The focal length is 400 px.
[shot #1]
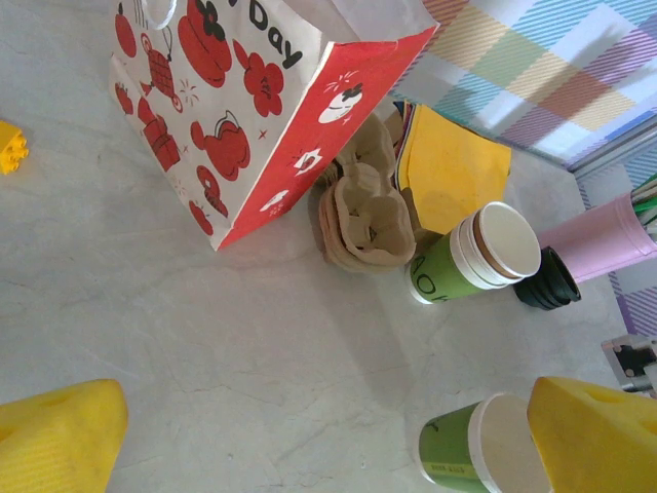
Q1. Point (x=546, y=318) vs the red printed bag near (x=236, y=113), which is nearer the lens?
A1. The red printed bag near (x=236, y=113).

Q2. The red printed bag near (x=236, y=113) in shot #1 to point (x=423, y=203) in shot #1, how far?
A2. 33.2 centimeters.

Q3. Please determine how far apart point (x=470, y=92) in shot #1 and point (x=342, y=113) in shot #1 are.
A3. 50.4 centimeters.

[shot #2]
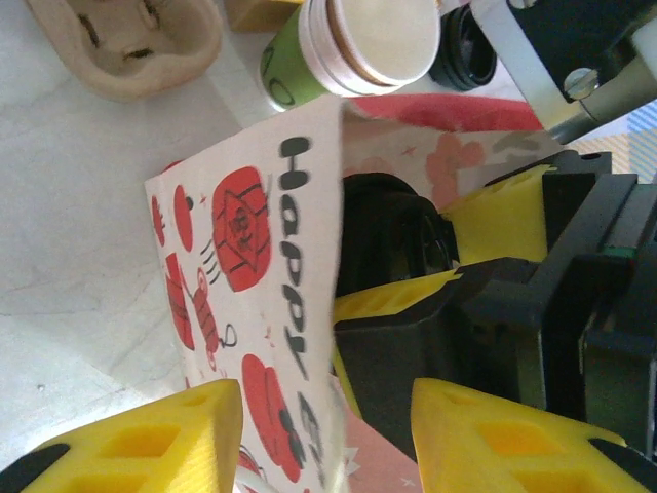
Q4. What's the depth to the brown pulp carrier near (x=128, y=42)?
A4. 28.4 centimeters.

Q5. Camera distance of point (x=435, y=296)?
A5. 9.6 centimeters.

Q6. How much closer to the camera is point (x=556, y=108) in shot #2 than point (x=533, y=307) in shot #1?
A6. 54.1 centimeters.

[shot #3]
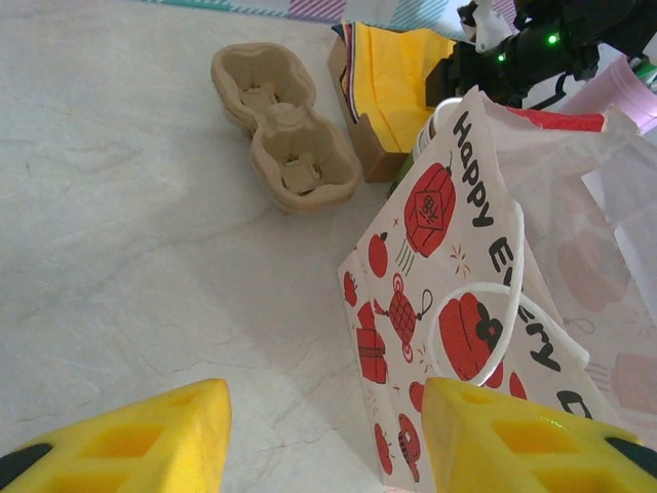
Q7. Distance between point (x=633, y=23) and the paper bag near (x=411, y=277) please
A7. 26.9 centimeters.

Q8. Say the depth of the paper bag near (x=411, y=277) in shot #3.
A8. 28.3 centimeters.

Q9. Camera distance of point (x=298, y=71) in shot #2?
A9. 29.3 centimeters.

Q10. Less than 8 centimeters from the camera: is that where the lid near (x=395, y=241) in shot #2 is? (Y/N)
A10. N.

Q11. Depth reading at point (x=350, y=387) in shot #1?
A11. 42.8 centimeters.

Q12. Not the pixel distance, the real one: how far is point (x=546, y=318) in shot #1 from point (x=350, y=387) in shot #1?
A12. 38.6 centimeters.

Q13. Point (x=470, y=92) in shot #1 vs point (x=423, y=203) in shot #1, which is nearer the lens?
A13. Point (x=423, y=203) in shot #1.

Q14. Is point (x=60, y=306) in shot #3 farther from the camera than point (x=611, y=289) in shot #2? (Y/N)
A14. Y.

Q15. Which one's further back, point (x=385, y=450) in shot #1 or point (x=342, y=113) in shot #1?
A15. Point (x=385, y=450) in shot #1.

